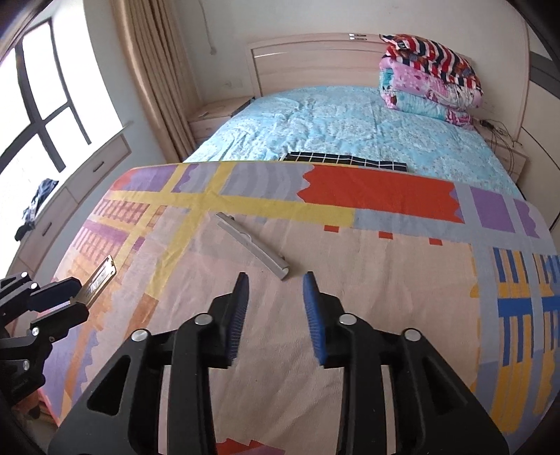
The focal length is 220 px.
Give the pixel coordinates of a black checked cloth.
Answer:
(345, 161)

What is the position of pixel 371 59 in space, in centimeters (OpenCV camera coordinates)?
(65.9, -121.4, 107.9)

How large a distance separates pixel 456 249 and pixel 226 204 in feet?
0.796

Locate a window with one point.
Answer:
[42,104]

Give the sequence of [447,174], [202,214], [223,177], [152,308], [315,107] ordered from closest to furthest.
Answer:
1. [152,308]
2. [202,214]
3. [223,177]
4. [447,174]
5. [315,107]

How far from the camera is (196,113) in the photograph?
1.612m

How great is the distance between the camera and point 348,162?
66.6 cm

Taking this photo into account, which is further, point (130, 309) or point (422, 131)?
point (422, 131)

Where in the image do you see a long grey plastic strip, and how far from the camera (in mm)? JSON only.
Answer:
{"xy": [253, 246], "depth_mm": 192}

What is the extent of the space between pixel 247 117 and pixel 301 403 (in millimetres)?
1316

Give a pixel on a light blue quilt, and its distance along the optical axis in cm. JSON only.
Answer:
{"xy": [343, 118], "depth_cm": 92.6}

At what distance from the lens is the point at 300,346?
13.3cm

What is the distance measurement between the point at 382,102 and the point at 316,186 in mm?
1272

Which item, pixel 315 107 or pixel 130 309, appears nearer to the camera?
pixel 130 309

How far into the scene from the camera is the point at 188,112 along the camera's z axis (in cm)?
156.6

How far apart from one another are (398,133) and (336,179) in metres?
0.813

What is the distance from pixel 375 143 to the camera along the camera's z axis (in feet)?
2.434

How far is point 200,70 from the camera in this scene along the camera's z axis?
4.924 ft

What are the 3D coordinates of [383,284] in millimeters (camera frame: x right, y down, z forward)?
(80, 43, 148)

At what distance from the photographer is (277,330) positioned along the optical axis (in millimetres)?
143

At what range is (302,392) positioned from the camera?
0.111m
